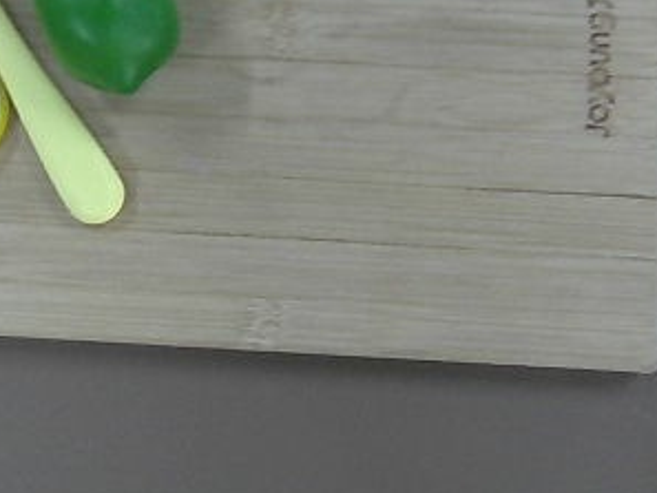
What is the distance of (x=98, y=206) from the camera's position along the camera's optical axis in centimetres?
37.1

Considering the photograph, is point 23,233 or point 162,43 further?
point 23,233

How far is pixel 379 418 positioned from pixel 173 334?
0.083 metres

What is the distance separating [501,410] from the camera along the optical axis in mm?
387

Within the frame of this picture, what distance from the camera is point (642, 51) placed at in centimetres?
38.5

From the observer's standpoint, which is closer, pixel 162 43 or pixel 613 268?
pixel 162 43

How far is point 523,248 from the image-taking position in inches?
14.88

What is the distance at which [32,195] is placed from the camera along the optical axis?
0.378m

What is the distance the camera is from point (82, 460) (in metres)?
0.382

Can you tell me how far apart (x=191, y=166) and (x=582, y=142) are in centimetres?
14.4

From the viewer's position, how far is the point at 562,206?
37.9cm

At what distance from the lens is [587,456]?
1.265 feet

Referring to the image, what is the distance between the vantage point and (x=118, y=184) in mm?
372

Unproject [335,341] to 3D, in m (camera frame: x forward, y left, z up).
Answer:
(0.374, -0.002, -0.035)

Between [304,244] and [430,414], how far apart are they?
8.0 centimetres

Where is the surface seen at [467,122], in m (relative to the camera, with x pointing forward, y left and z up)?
(0.382, -0.051, 0.046)

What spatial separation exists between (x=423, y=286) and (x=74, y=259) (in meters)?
0.129

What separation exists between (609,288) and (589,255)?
1.4 centimetres

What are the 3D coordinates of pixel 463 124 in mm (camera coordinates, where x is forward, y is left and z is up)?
(382, -50, 45)

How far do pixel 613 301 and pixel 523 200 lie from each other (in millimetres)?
49
